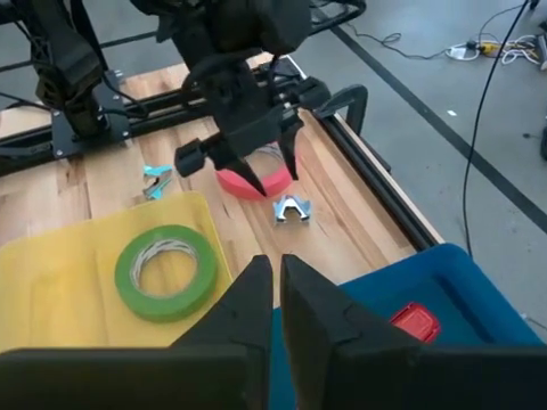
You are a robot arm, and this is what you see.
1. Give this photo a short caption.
Robot arm over a wooden workbench
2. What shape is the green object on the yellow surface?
A round ring
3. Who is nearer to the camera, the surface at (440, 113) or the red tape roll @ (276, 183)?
red tape roll @ (276, 183)
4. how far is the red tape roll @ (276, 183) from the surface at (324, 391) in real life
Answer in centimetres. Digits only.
45.8
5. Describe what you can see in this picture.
A black robot arm reaches over a wooden table holding a pink-red roll of tape, a green roll of tape on a yellow tray and a few small objects, with a blue bin holding a red object in front.
